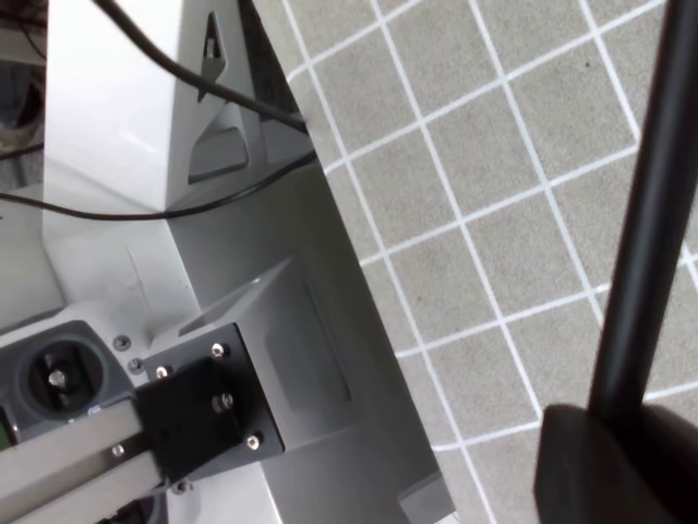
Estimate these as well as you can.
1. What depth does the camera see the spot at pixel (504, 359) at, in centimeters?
30.7 centimeters
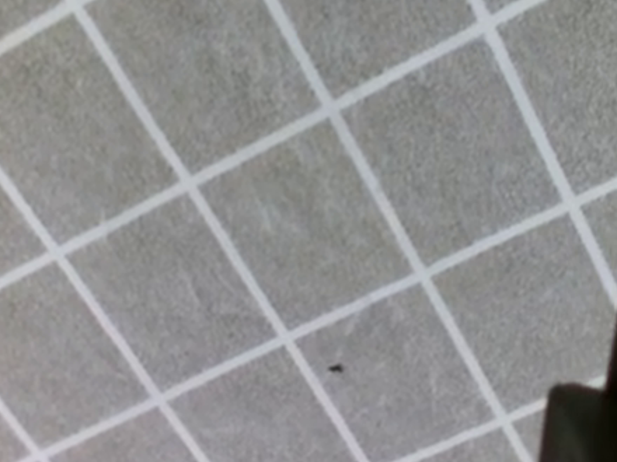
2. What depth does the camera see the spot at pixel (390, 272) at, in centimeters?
21.0 centimeters
